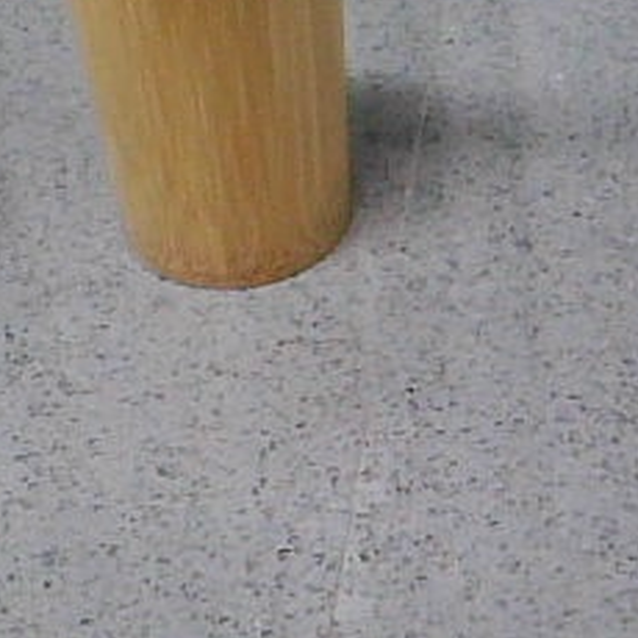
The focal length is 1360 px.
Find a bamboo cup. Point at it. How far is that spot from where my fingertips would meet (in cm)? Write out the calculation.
Where the fingertips would meet: pixel (408, 611), depth ≈ 11.7 cm
Bamboo cup: pixel (206, 6), depth ≈ 36.4 cm
Ahead = object depth - fingertip depth = 36.4 - 11.7 = 24.7 cm
Right of the fingertips ≈ -4.8 cm
Down from the fingertips ≈ -9.3 cm
Total distance = sqrt(ahead^2 + right^2 + down^2) = sqrt(24.7^2 + (-4.8)^2 + (-9.3)^2) = 26.8 cm
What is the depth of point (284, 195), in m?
0.417
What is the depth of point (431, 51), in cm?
53.8
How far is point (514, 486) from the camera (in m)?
0.379
